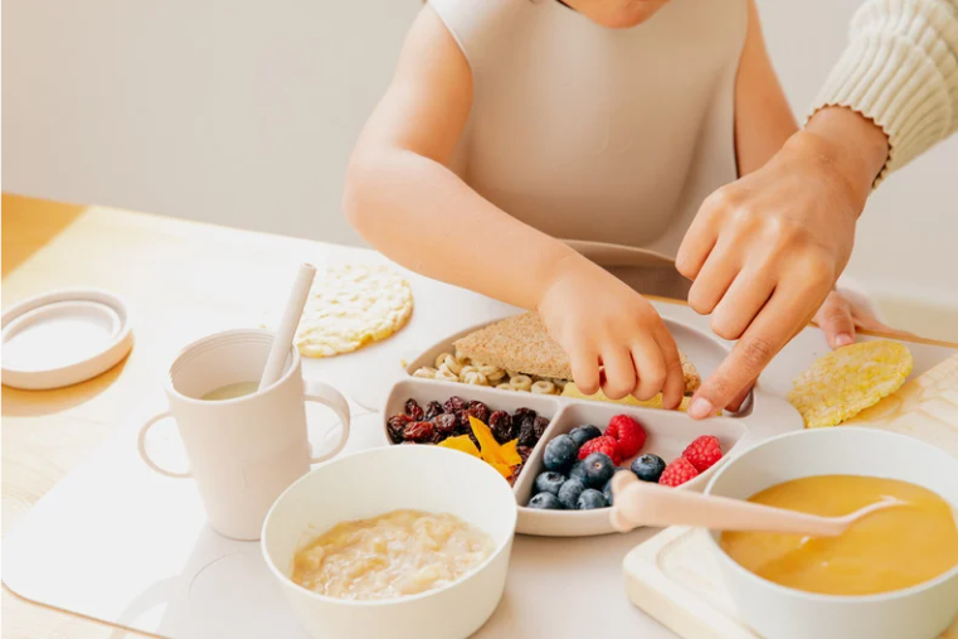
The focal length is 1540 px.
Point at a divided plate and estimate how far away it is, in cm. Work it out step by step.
Pixel: (601, 414)
Edge pixels: (382, 425), (801, 425)
Size in the image = 801 - 382 = 419 px
True size ~ 21.0 cm
Depth = focal length * true size / size in the image = 1540 * 21.0 / 419 = 77.2 cm
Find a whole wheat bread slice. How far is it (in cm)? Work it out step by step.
Pixel: (534, 351)
Edge pixels: (458, 340), (700, 378)
Size in the image = sqrt((700 - 458)**2 + (378 - 340)**2) = 245 px
True size ~ 13.2 cm
Depth = focal length * true size / size in the image = 1540 * 13.2 / 245 = 83.0 cm
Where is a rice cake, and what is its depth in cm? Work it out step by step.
Pixel: (353, 309)
Edge pixels: (296, 338), (408, 282)
Size in the image = sqrt((408 - 296)**2 + (338 - 282)**2) = 125 px
True size ~ 7.3 cm
Depth = focal length * true size / size in the image = 1540 * 7.3 / 125 = 89.9 cm
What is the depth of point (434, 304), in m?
0.91
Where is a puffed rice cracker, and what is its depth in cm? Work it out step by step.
Pixel: (850, 381)
Edge pixels: (796, 407), (910, 353)
Size in the image = sqrt((910 - 796)**2 + (407 - 353)**2) = 126 px
True size ~ 6.5 cm
Depth = focal length * true size / size in the image = 1540 * 6.5 / 126 = 79.4 cm
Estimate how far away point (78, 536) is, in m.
0.74
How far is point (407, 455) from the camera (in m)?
0.70
